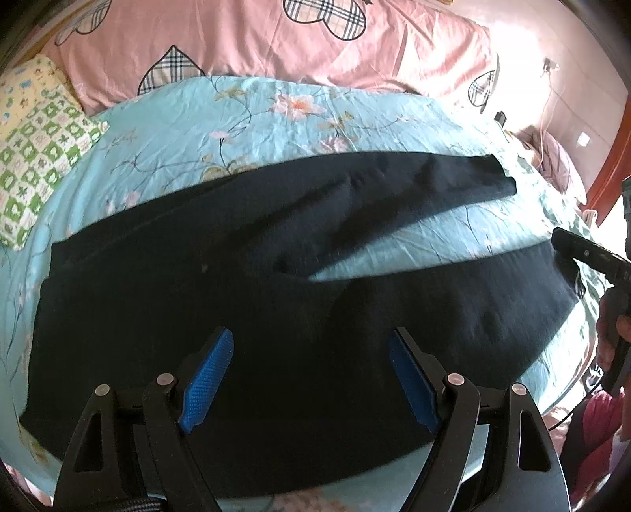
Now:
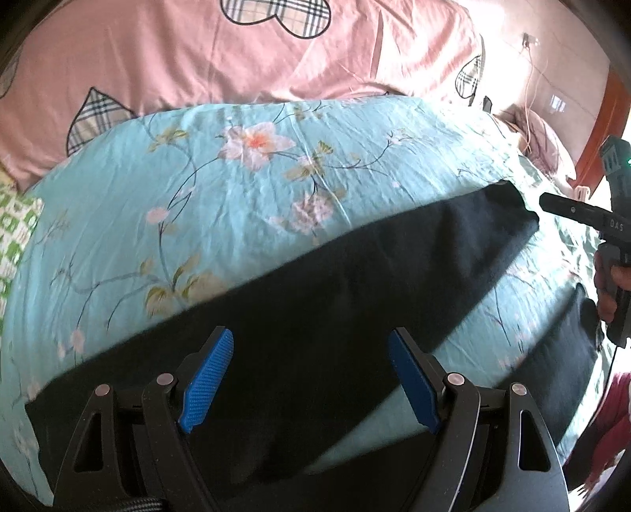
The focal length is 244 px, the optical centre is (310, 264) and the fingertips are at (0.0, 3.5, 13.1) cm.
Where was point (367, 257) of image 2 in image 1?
[366, 170]
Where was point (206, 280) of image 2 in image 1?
[252, 167]
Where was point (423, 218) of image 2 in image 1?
[412, 157]
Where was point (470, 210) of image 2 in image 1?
[452, 163]
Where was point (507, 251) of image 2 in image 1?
[479, 191]
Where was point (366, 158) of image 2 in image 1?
[377, 124]
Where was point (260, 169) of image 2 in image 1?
[299, 121]
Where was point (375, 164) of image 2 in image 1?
[383, 128]
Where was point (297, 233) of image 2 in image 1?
[320, 154]
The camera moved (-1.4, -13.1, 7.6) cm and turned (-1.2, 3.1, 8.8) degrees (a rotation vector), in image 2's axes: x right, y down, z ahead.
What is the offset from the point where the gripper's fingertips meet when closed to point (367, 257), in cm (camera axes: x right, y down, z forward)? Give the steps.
In image 1: (366, 170)
Lens distortion: too large to triangulate
Estimated depth ≈ 20.8 cm
Right of the camera = (x - centre x) × depth / focal length = (367 - 310) × 20.8 / 244 = 4.9 cm
Down from the camera = (y - centre y) × depth / focal length = (257 - 264) × 20.8 / 244 = -0.6 cm
From the fingertips = (right, down, depth) - fingertips = (4.9, -0.6, 20.8) - (0.0, 3.5, 13.1) = (4.9, -4.1, 7.7) cm
Between the fingers? no
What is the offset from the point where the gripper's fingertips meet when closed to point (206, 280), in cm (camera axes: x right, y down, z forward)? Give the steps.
In image 1: (252, 167)
Lens distortion: too large to triangulate
Estimated depth ≈ 20.3 cm
Right of the camera ≈ -9.2 cm
Down from the camera ≈ 1.4 cm
From the fingertips = (right, down, depth) - fingertips = (-9.2, 1.4, 20.3) - (0.0, 3.5, 13.1) = (-9.2, -2.1, 7.2) cm
Between the fingers? no
